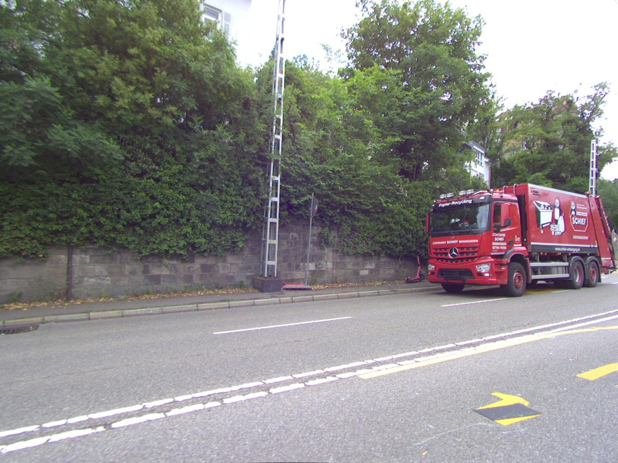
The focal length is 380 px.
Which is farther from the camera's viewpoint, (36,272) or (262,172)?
(262,172)

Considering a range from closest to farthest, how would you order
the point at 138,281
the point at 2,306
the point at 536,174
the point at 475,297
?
1. the point at 2,306
2. the point at 138,281
3. the point at 475,297
4. the point at 536,174

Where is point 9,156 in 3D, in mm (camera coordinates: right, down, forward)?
(-6311, -1527, 7739)

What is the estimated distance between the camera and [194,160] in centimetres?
1034

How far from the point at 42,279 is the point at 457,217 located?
13236 mm

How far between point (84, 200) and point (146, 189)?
1526mm

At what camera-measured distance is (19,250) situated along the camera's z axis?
858 cm

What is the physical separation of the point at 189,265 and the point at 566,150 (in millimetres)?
47436

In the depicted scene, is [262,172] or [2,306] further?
[262,172]

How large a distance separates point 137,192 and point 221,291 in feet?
11.4

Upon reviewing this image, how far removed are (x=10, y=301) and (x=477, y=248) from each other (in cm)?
1284

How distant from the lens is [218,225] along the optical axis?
11373mm

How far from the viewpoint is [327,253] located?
13798 millimetres

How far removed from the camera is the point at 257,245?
39.9 feet

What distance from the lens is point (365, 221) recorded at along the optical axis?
47.6 ft

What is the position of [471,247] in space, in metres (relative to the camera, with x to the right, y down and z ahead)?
(5.19, 0.51, 12.48)

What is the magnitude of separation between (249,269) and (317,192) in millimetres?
3397

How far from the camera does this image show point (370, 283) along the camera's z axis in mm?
14105

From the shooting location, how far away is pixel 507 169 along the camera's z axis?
5500 cm

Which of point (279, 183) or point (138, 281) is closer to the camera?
point (138, 281)

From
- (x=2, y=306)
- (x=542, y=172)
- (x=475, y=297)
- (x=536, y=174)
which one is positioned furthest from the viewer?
(x=542, y=172)

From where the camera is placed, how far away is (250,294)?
1069cm

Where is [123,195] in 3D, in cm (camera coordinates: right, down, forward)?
(-478, -88, 958)
